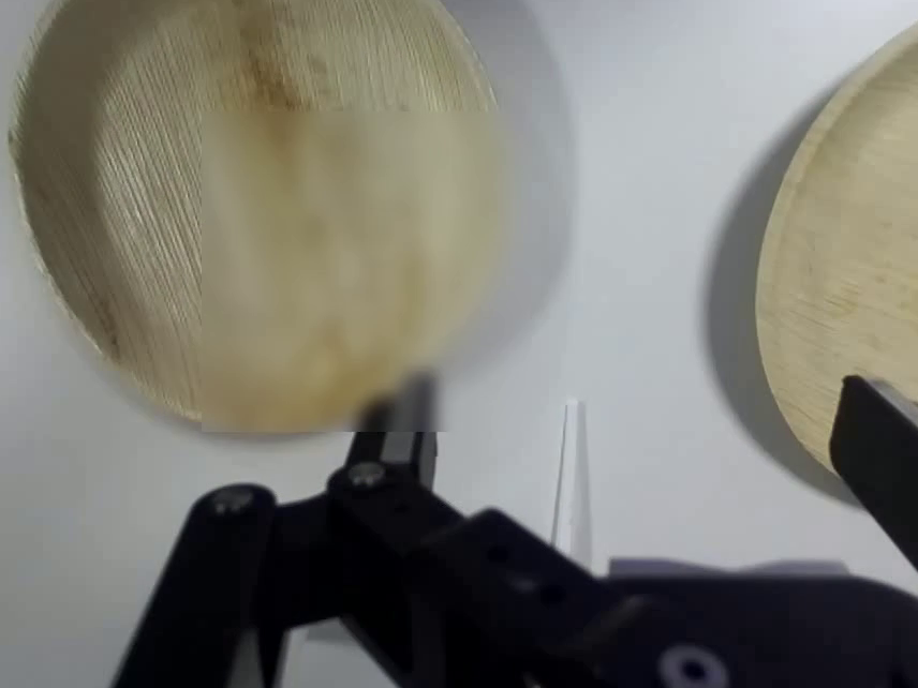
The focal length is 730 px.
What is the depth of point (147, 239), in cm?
39.3
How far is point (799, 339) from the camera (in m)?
0.37
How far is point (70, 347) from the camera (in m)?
0.41
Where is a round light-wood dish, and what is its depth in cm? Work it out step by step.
Position in the image: (242, 44)
Opposite edges: (17, 178), (501, 178)
Apparent size = 501 − 17 = 484 px
Actual size ≈ 24.6 cm
Distance from the camera = focal length × actual size ÷ apparent size = 730 × 24.6 ÷ 484 = 37.1 cm
